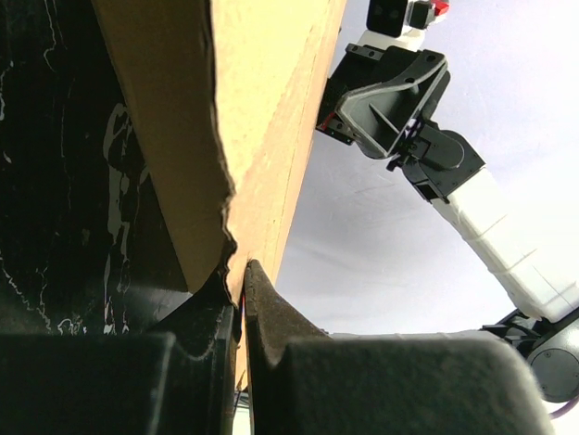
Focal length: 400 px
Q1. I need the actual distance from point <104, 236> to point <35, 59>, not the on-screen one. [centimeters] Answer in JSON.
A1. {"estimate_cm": 6.8}

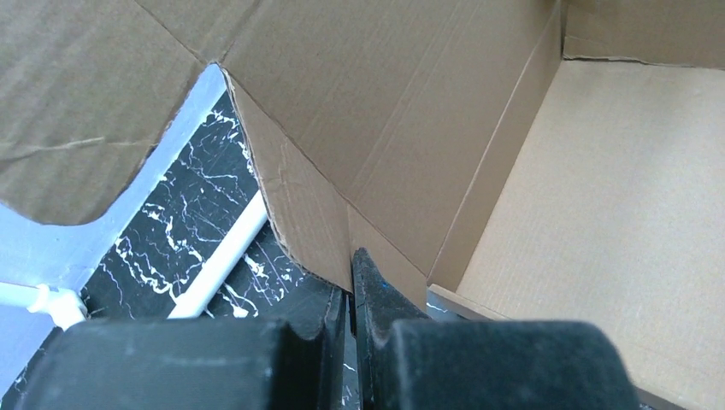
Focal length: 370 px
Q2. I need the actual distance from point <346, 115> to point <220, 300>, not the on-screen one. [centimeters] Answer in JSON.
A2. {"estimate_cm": 31.0}

